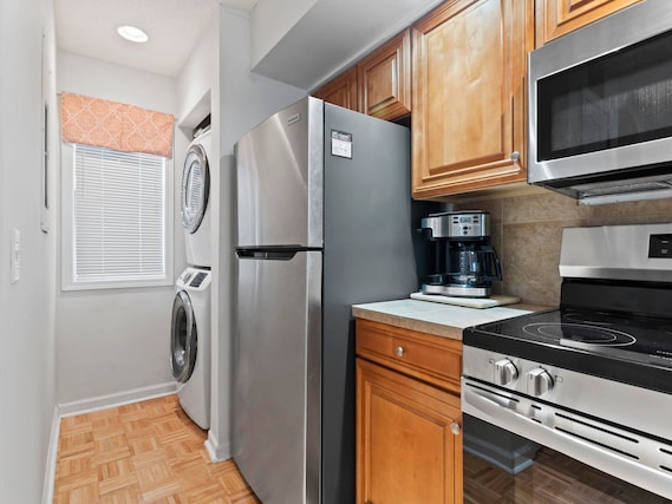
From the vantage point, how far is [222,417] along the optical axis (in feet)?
7.05

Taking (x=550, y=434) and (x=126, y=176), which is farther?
(x=126, y=176)

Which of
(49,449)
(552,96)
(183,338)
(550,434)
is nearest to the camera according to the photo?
(550,434)

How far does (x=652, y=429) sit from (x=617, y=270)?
0.68 meters

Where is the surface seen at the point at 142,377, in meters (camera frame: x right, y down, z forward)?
(-1.62, 1.05, 3.08)

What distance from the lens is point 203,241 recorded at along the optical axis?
253 centimetres

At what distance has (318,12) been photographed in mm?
1643

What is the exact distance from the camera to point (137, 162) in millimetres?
3104

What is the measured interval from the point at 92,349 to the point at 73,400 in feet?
1.26

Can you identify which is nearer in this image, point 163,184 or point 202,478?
point 202,478

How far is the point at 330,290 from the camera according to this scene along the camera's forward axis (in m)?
1.47

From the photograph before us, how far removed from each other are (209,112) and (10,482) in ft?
8.69

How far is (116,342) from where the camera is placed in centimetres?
298

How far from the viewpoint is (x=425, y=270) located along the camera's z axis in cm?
182

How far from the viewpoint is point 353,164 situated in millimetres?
1535

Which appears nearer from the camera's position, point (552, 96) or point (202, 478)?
point (552, 96)

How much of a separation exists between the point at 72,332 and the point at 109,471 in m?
1.25

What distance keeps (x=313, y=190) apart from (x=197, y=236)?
4.90 ft

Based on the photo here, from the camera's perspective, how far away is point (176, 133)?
3.22 m

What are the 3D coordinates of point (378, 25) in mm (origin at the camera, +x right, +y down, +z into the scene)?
(205, -1083, 1730)

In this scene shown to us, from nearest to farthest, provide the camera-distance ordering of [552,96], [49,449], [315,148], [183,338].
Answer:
[552,96]
[315,148]
[49,449]
[183,338]

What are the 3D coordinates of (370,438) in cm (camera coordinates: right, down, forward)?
(14, 74, 143)

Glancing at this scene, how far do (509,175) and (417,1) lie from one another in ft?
2.89
